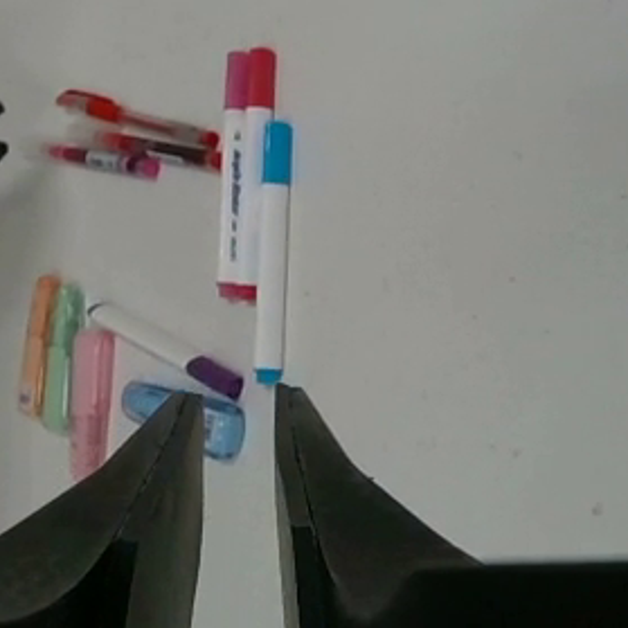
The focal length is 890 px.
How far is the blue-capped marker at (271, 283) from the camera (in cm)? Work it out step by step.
Real size ~ 12.2 cm
Endpoints: (268, 386), (278, 122)
Apparent size = sqrt((278 - 268)**2 + (386 - 122)**2) = 264 px
Distance from the camera = focal length * real size / apparent size = 890 * 12.2 / 264 = 41.1 cm
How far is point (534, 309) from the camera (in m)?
0.325
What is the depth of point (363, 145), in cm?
38.9
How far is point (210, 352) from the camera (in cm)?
44.2
